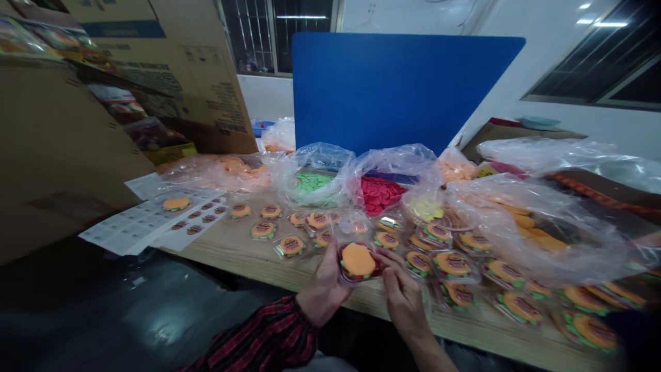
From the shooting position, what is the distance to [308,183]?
0.682 metres

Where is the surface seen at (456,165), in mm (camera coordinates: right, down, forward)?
(618, -122, 747)

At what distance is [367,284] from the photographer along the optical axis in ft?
1.207

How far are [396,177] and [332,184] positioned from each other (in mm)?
332

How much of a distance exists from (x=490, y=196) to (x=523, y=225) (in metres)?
0.148

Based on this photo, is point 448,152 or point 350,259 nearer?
point 350,259

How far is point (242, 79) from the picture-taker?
79.94 inches

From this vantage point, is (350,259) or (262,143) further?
(262,143)

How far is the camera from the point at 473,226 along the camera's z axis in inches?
18.40

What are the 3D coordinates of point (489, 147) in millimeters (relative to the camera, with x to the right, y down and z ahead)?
(765, -235, 743)

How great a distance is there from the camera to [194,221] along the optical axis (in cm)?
48.5

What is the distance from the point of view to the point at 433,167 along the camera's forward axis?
0.487m

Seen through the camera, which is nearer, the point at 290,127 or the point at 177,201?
the point at 177,201

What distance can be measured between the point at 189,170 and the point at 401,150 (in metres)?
0.688

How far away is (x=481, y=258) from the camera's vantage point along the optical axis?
1.356 ft

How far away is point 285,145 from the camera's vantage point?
2.773 ft

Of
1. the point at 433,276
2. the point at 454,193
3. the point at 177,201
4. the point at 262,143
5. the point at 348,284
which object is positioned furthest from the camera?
the point at 262,143

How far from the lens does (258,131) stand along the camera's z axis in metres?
0.927

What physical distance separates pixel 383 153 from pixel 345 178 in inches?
5.92

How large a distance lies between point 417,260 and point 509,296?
195mm

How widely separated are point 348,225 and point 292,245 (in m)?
0.157

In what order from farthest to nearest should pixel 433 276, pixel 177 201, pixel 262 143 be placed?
1. pixel 262 143
2. pixel 177 201
3. pixel 433 276

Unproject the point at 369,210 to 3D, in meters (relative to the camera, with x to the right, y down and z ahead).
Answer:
(0.163, 0.116, 0.569)
